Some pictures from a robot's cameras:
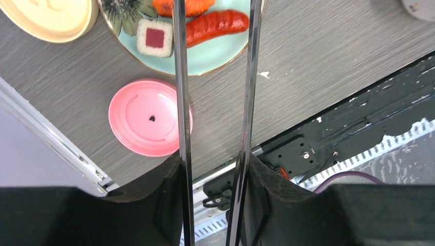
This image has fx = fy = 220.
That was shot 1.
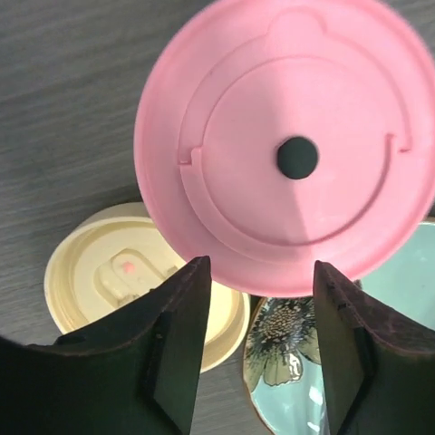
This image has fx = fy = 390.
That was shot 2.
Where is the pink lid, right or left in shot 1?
Left.
